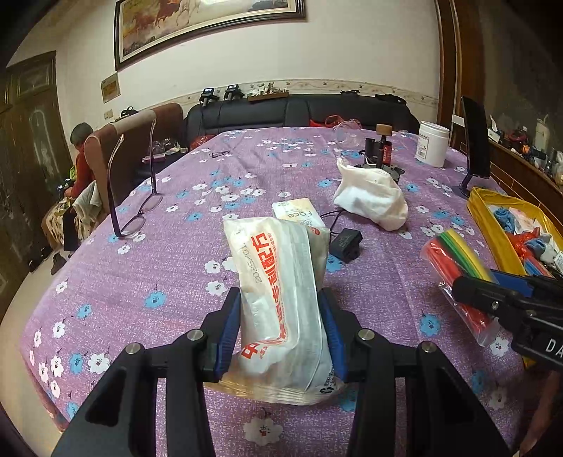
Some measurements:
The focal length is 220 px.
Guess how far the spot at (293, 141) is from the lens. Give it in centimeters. 57.6
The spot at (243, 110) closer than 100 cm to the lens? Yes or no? No
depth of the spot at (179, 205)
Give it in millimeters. 318
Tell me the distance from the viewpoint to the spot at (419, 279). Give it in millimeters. 183
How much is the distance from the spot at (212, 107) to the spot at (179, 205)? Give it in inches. 59.3
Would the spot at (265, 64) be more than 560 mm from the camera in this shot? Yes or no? Yes
